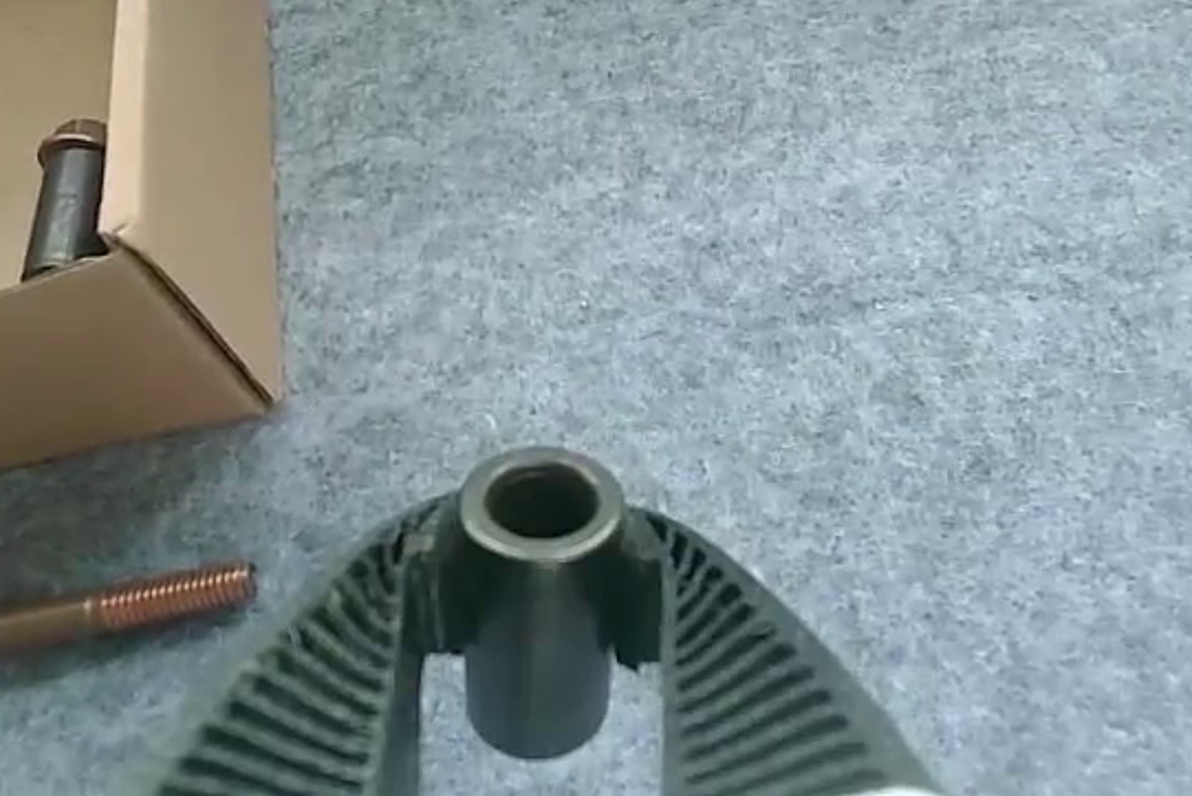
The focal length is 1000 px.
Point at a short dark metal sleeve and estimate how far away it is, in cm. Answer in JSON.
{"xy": [540, 508], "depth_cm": 11.9}
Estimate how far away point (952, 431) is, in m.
0.197
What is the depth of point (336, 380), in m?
0.214
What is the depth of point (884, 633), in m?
0.179
